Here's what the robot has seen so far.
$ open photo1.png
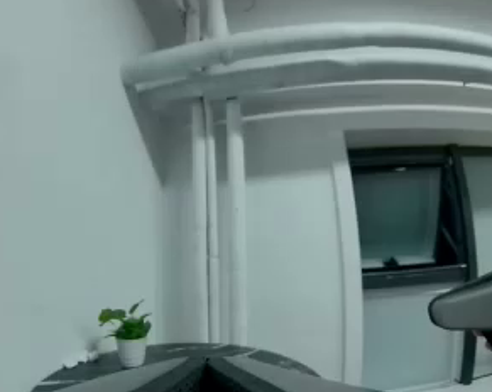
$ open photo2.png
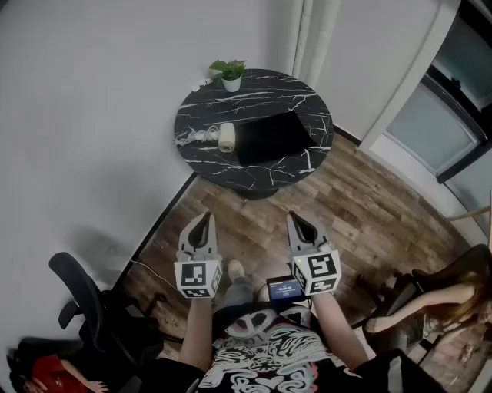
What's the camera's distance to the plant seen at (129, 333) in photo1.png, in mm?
About 673 millimetres from the camera.

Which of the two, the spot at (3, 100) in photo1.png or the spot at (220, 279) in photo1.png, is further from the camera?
the spot at (220, 279) in photo1.png

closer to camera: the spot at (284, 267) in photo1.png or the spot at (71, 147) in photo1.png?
Pretty sure it's the spot at (71, 147) in photo1.png.

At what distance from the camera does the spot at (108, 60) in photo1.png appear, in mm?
The depth is 1044 millimetres.

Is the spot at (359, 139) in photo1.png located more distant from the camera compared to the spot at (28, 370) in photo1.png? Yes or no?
yes

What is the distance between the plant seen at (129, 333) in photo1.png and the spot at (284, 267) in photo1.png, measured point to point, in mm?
Straight line: 874 millimetres.

